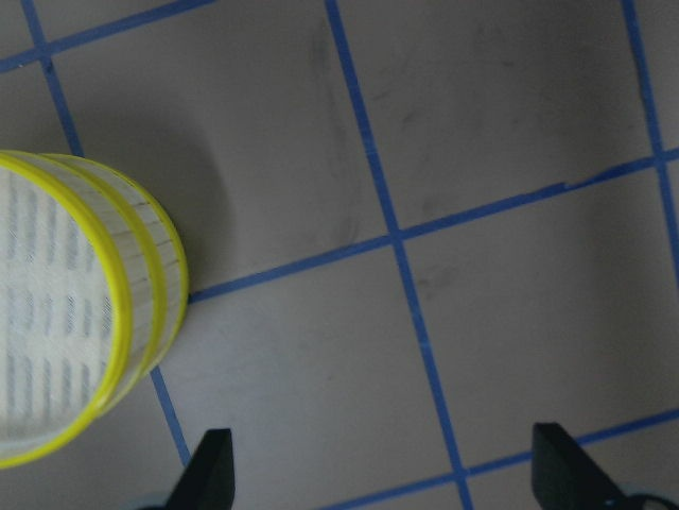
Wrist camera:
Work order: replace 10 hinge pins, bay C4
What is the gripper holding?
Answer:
Nothing
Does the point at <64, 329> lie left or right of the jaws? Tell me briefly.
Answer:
My answer: left.
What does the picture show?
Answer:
A round white object with yellow bands and a ribbed face sits at the left on a grey surface with a blue grid, with dark gripper fingers at the bottom edge.
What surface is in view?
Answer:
A grey surface with blue grid lines
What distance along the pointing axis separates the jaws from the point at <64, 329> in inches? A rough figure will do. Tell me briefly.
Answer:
7 inches or so.
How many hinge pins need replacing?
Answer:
10 hinge pins
